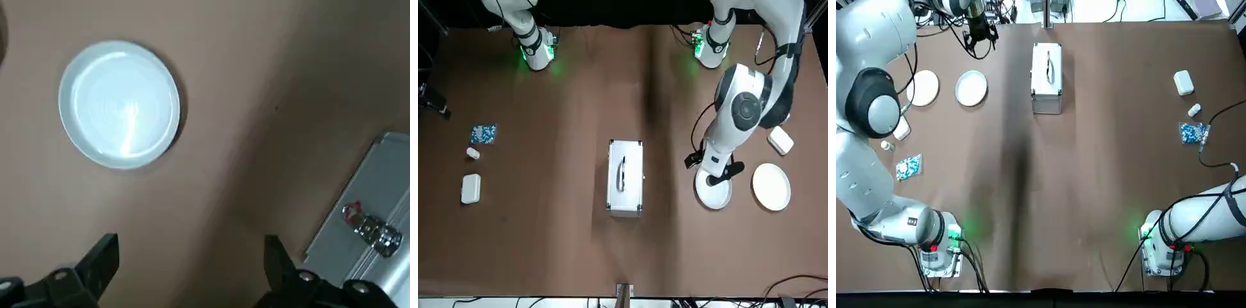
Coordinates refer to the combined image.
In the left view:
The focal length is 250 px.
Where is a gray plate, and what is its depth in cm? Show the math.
Pixel: (118, 104)
Endpoints: (119, 41), (119, 169)
Size in pixels = 169 - 41 = 128 px
True size ~ 18.7 cm
Depth = focal length * true size / size in pixels = 250 * 18.7 / 128 = 36.5 cm
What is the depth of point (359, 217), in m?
0.32
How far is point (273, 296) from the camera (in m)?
0.08
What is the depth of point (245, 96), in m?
0.37
